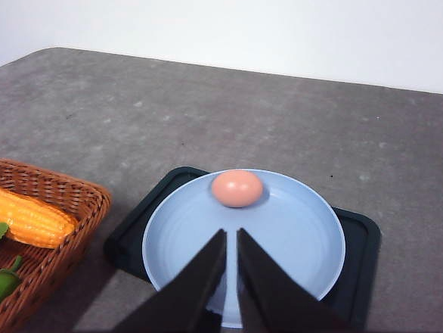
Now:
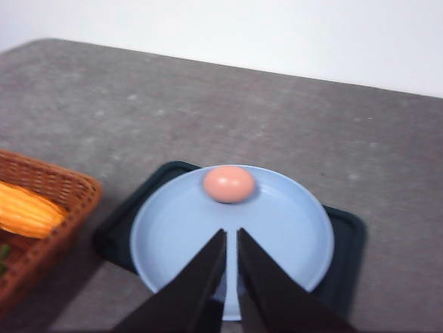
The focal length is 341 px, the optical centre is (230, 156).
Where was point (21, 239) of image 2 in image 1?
[33, 250]
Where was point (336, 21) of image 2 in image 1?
[340, 21]
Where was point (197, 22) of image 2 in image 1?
[201, 27]
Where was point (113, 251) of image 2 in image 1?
[124, 259]
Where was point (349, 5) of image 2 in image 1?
[353, 4]
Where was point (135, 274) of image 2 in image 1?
[148, 282]
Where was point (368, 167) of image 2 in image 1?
[378, 167]
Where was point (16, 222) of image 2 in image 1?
[27, 233]
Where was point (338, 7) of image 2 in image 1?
[342, 7]
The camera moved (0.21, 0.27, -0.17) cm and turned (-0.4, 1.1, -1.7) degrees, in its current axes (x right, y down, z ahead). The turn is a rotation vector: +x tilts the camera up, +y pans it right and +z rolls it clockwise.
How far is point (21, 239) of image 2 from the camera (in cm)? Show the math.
In image 1: (33, 250)
Lens distortion: small
With the camera's turn undone = (33, 250) rotated by (0.4, -1.1, 1.7) degrees = (22, 242)
Parallax in y = 242 − 239 = 3 px, too small to triangulate
Depth ≈ 36.3 cm
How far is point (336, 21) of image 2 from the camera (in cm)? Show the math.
In image 1: (340, 21)
Lens distortion: small
With the camera's turn undone = (340, 21) rotated by (0.4, -1.1, 1.7) degrees = (337, 22)
Parallax in x = 337 − 336 = 1 px, too small to triangulate
Depth ≈ 62.4 cm
